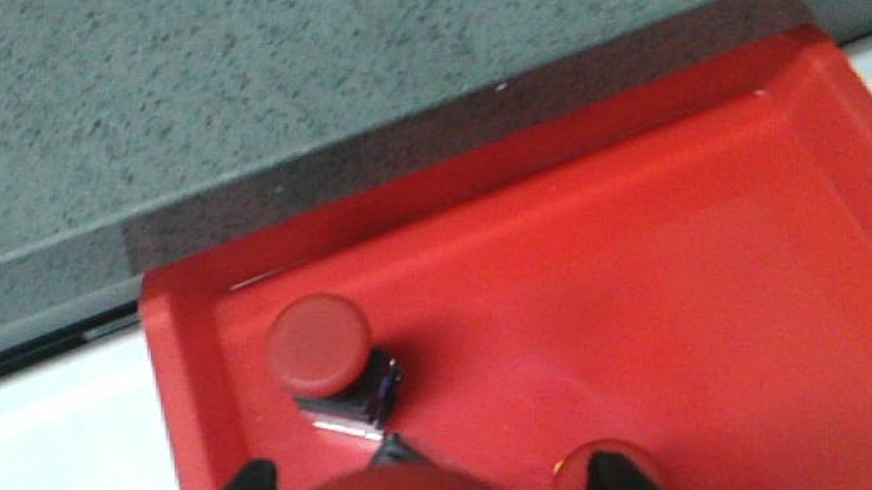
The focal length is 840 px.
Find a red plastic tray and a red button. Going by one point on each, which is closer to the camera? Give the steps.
Red plastic tray: pixel (711, 269), depth ≈ 37.1 cm
Red button: pixel (319, 338), depth ≈ 29.7 cm
Depths: 29.7 < 37.1
Answer: red button
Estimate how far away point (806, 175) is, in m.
0.39
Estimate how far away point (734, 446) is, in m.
0.34
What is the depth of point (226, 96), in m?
0.33
